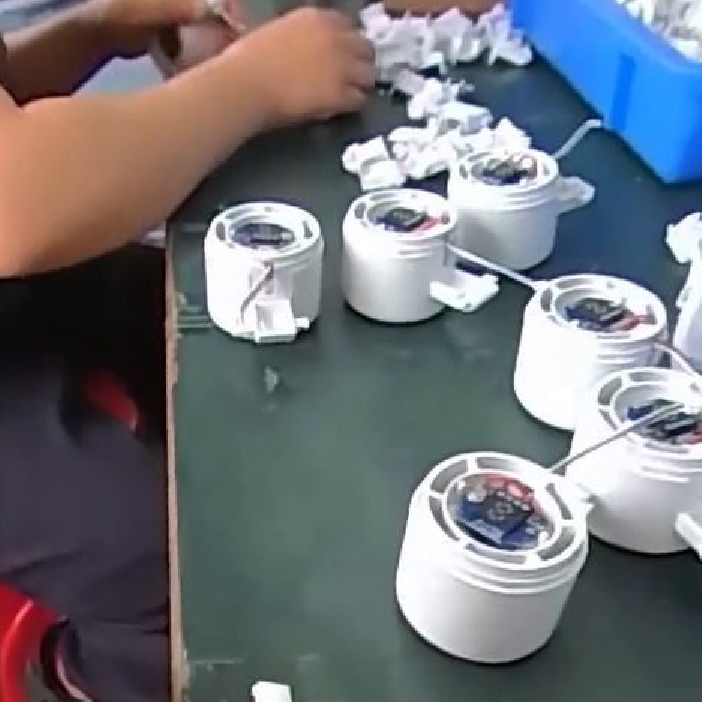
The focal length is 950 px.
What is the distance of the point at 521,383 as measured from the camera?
44.8cm

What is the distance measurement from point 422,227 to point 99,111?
19.5 centimetres

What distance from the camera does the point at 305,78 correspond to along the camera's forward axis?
0.71 metres

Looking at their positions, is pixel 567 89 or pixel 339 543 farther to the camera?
pixel 567 89

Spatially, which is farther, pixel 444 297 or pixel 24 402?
pixel 24 402

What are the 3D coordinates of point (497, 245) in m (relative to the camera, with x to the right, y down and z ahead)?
(0.076, -0.055, 0.521)

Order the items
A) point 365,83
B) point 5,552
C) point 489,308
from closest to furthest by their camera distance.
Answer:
1. point 489,308
2. point 5,552
3. point 365,83

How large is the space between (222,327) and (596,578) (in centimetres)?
22.4

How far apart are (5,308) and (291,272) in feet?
1.11

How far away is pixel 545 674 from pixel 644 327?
159 millimetres

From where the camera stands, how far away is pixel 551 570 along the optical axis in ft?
1.01

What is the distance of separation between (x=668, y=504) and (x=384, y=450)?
0.532 feet

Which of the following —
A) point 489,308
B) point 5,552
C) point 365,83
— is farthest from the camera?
point 365,83

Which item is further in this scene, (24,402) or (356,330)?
(24,402)

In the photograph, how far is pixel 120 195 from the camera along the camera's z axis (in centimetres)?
53.2

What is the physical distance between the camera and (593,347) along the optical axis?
41.6 cm

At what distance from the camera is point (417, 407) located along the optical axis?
0.48 m

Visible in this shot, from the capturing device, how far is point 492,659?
1.100ft

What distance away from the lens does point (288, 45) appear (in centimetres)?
67.8

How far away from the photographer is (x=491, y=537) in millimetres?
317

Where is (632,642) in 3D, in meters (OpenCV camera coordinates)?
(0.102, 0.106, 0.351)

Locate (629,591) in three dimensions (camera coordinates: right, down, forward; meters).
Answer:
(0.105, 0.092, 0.369)

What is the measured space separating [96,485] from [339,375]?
0.24 meters
